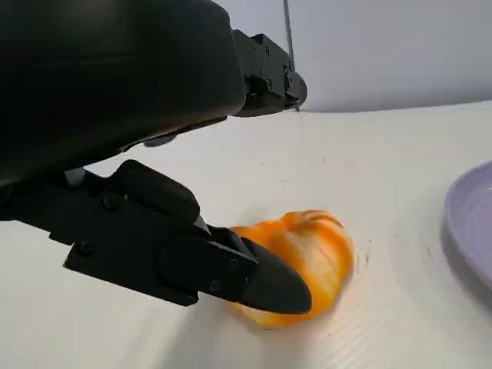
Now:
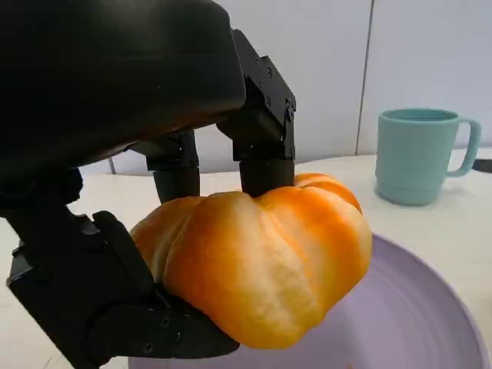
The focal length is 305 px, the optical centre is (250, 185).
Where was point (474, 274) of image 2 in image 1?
out of view
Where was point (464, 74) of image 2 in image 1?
out of view
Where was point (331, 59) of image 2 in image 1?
out of view
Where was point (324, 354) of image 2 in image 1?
out of view
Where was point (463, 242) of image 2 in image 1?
out of view
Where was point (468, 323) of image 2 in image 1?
out of view
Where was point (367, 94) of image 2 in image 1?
out of view
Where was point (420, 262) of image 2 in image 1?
out of view
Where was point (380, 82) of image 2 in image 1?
out of view
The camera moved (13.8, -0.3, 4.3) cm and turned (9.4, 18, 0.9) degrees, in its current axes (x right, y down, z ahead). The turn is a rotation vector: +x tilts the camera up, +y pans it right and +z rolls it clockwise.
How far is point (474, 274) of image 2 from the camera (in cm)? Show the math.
Same point in image 1: out of view, so can't triangulate
Depth ≈ 23.7 cm
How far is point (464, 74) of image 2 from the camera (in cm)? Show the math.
Same point in image 1: out of view, so can't triangulate
Depth ≈ 43.6 cm
